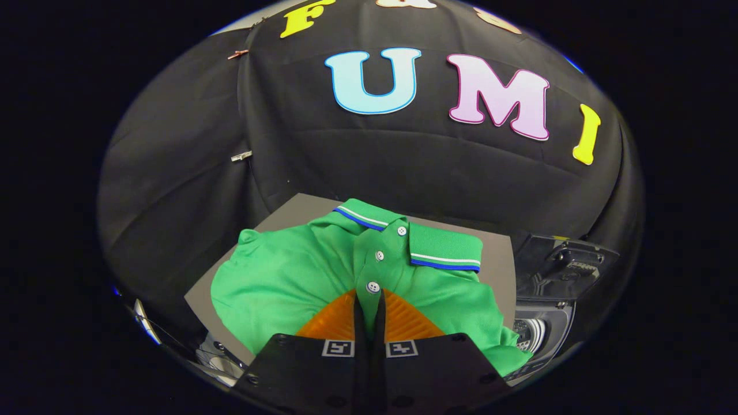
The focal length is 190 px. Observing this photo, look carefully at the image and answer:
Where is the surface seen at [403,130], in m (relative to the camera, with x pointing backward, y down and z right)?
(-0.626, -0.358, 0.107)

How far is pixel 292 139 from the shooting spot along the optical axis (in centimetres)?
81.7

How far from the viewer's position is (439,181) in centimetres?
71.1

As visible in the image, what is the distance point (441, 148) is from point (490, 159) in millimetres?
196

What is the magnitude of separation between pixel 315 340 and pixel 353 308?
48 millimetres

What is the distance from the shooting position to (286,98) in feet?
2.16

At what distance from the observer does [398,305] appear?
0.11 metres

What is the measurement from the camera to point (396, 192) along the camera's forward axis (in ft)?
2.68

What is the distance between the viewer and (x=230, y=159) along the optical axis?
805mm

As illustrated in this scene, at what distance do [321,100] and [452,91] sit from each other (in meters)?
0.52

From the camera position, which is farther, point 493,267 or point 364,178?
point 364,178

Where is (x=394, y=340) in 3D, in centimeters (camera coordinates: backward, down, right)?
(-7.5, 7.2, 1.0)

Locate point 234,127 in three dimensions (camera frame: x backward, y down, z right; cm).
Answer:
(-74.2, -58.0, -79.9)

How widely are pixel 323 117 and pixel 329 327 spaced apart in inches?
32.98

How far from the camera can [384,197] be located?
858 mm

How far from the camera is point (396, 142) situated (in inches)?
26.27

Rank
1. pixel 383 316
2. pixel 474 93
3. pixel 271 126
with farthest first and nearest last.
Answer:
1. pixel 271 126
2. pixel 474 93
3. pixel 383 316

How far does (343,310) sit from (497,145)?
0.72m

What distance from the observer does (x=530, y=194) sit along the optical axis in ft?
1.88

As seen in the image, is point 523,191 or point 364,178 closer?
point 523,191

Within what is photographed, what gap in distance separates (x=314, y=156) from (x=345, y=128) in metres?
0.24

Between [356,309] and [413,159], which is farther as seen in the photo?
[413,159]

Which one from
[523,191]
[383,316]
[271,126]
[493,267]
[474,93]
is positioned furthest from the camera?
[271,126]
